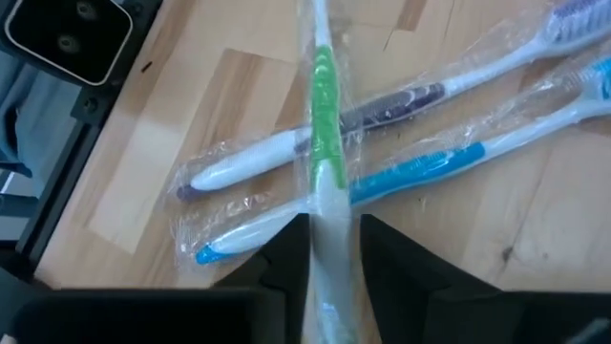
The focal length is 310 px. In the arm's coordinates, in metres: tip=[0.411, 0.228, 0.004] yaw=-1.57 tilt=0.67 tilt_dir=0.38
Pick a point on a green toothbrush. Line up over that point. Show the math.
Green toothbrush: pixel (331, 210)
Where the gripper would land: (336, 225)
Error right in the picture ≈ 0.000 m
Error up in the picture ≈ 0.004 m
Picture right, in the arm's axes = (cos(yaw), sin(yaw)) = (cos(-1.57), sin(-1.57)) = (0.001, -1.000)
Picture up, in the arm's axes = (-sin(yaw), cos(yaw)) = (1.000, 0.001)
Move = error right × picture right + error up × picture up = 0.000 × (0.001, -1.000) + 0.004 × (1.000, 0.001) = (0.004, 0.000) m
Target = tip + move = (0.411, 0.228) + (0.004, 0.000) = (0.415, 0.228) m
Length of the move = √(0.004² + 0.000²) = 0.004 m
Lined up already (within 0.02 m)? 0.004 < 0.02, so yes
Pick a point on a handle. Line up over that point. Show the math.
Handle: pixel (433, 166)
Where the gripper would land: (336, 225)
Error right in the picture ≈ 0.034 m
Error up in the picture ≈ 0.019 m
Picture right, in the arm's axes = (cos(yaw), sin(yaw)) = (cos(-1.57), sin(-1.57)) = (0.001, -1.000)
Picture up, in the arm's axes = (-sin(yaw), cos(yaw)) = (1.000, 0.001)
Move = error right × picture right + error up × picture up = 0.034 × (0.001, -1.000) + 0.019 × (1.000, 0.001) = (0.019, -0.034) m
Target = tip + move = (0.411, 0.228) + (0.019, -0.034) = (0.430, 0.194) m
Length of the move = √(0.019² + (-0.034)²) = 0.039 m
Lined up already (within 0.02 m)? 0.039 ≥ 0.02, so no
